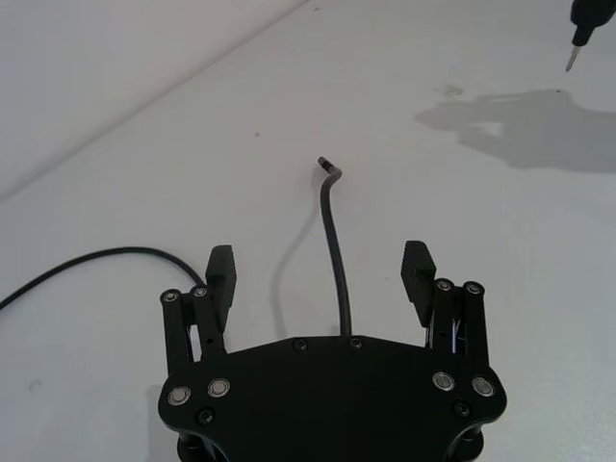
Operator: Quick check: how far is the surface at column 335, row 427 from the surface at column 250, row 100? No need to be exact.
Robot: 37 cm.
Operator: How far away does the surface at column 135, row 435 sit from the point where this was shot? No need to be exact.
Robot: 20 cm.
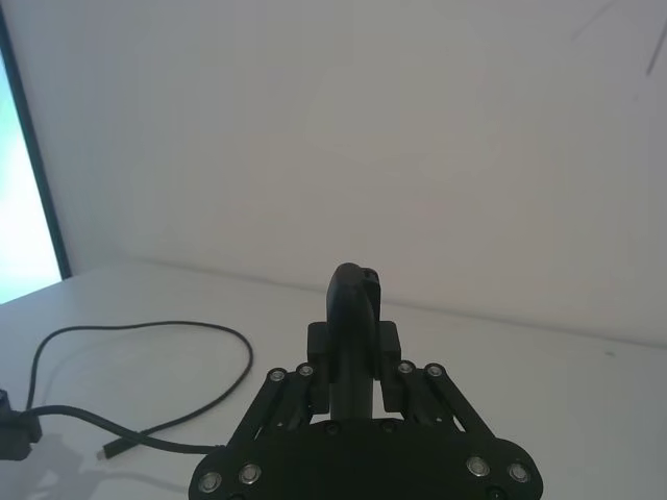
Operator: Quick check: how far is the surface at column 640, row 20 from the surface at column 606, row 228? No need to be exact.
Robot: 20 cm.
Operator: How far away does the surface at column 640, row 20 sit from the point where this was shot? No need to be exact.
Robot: 37 cm.
